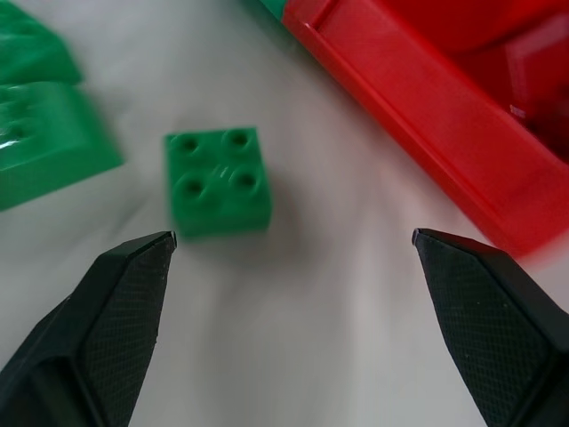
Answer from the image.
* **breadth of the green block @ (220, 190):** 3.2cm
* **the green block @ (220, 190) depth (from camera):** 11.8cm
